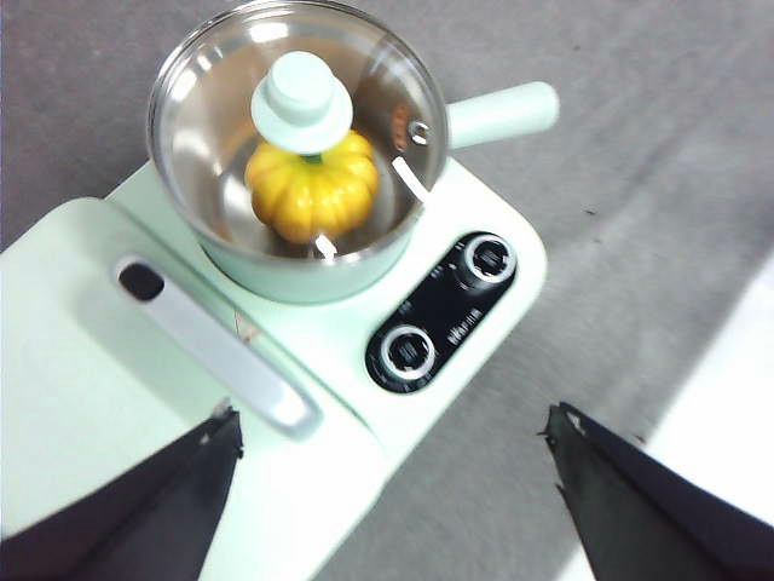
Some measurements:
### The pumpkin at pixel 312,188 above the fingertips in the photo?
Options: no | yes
yes

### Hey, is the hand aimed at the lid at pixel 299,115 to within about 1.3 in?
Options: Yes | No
No

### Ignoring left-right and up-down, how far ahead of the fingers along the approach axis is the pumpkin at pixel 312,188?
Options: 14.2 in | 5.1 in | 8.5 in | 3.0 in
8.5 in

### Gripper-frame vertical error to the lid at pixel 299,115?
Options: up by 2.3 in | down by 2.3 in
up by 2.3 in

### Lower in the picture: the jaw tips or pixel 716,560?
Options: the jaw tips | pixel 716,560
pixel 716,560

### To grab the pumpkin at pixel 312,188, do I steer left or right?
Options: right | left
left

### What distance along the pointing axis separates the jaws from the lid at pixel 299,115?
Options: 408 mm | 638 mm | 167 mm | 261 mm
167 mm

